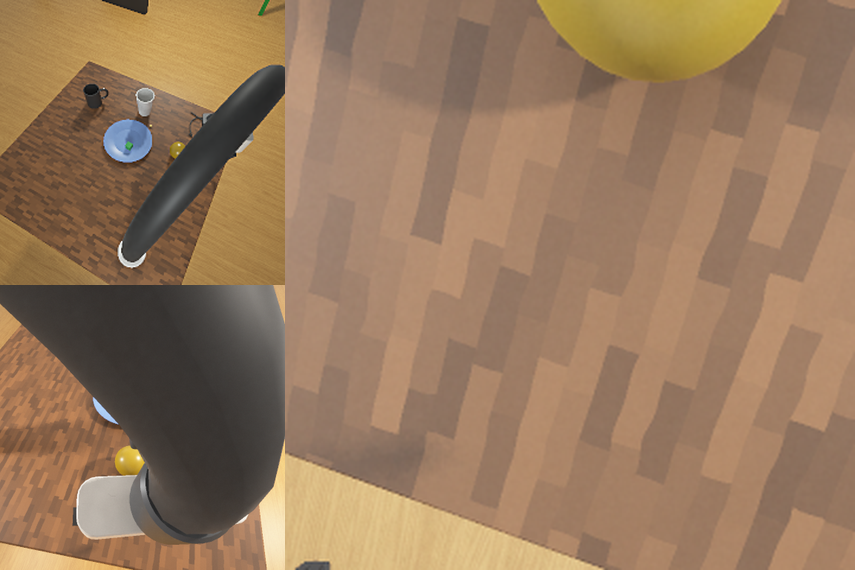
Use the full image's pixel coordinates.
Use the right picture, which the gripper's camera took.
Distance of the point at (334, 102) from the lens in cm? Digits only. 23.1
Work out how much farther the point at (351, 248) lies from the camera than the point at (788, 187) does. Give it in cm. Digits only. 3.5
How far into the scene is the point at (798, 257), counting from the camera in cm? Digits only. 20.3
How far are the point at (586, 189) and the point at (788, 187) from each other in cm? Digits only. 6.1
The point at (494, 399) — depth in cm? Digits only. 23.1
